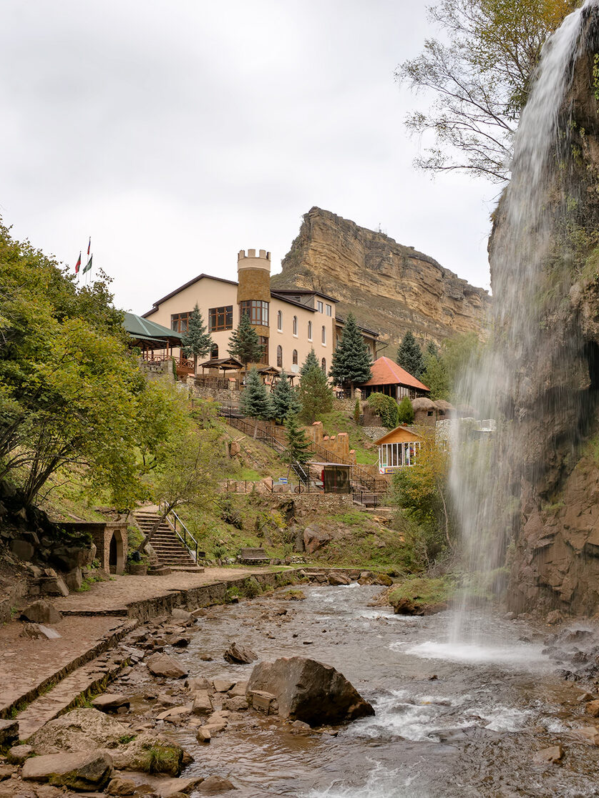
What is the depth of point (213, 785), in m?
7.33
